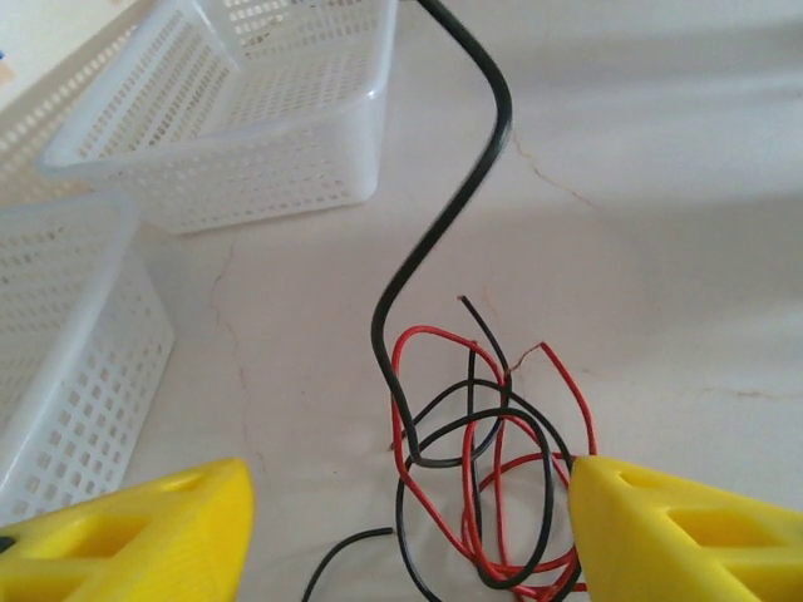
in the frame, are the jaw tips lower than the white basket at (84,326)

Yes

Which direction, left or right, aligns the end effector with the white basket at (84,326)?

Left

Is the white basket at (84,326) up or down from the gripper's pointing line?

Down

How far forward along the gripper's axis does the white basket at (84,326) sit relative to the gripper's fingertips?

About 131 millimetres

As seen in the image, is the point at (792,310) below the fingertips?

No

